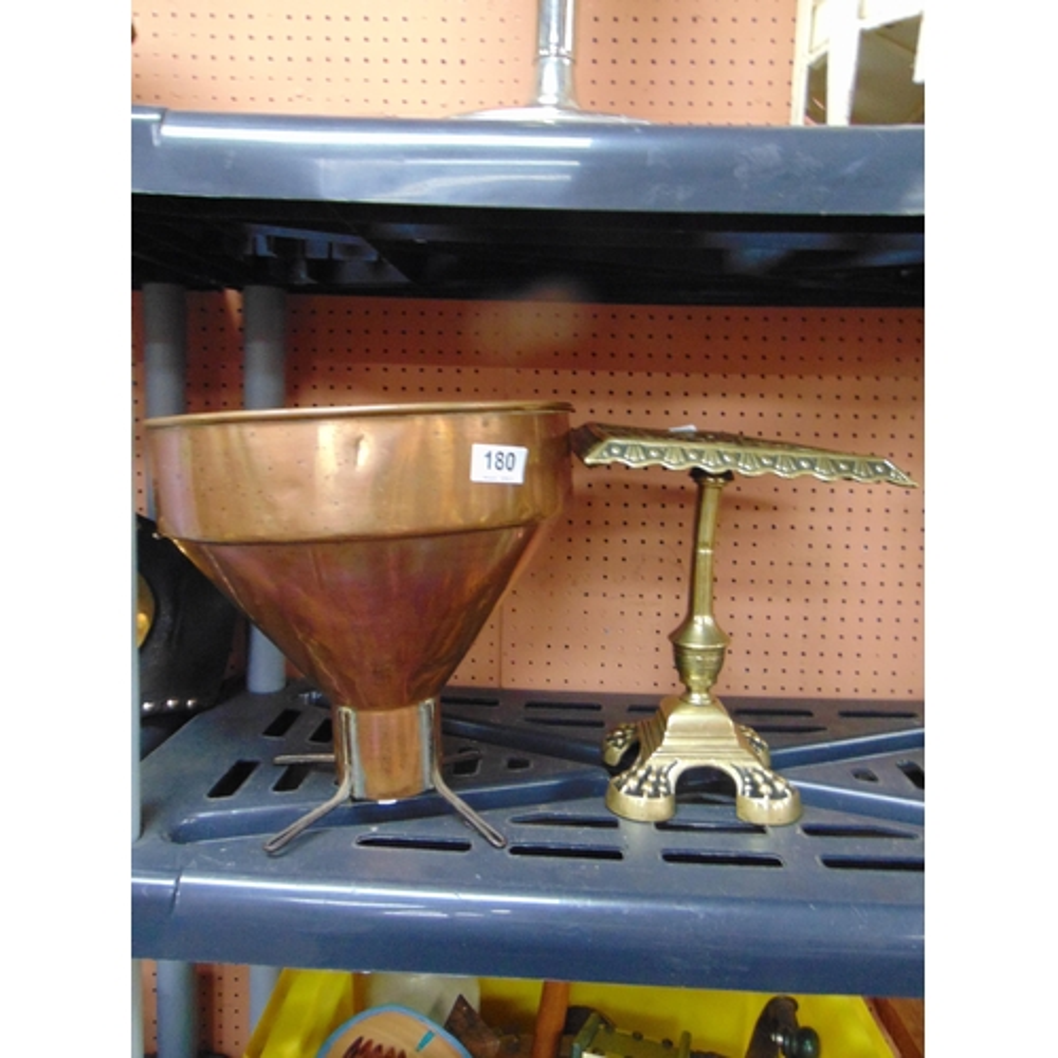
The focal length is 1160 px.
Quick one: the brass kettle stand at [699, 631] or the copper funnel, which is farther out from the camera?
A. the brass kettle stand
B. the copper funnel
A
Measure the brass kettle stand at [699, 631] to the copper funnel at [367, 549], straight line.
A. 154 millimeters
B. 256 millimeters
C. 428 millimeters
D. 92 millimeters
B
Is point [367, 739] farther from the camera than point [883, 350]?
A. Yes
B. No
B
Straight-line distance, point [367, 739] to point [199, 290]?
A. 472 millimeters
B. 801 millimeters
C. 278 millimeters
A
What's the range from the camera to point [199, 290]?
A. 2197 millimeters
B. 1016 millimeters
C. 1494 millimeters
B
